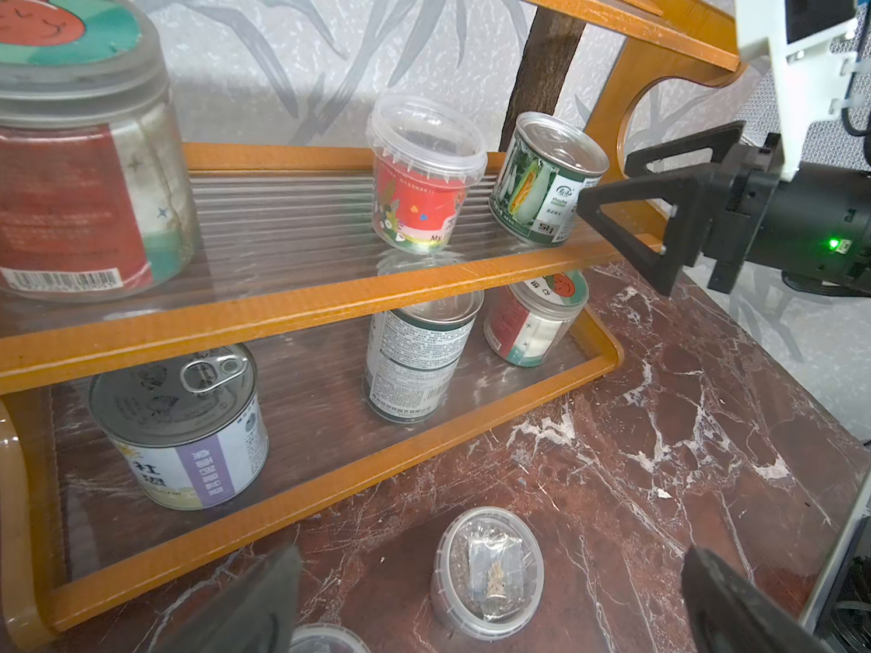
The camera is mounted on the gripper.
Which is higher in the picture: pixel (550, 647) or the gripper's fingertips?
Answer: The gripper's fingertips.
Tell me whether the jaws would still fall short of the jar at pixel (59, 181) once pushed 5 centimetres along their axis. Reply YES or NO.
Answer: YES.
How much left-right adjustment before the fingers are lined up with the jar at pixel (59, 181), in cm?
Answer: left: 14.5
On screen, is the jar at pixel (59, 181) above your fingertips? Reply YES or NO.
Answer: YES.
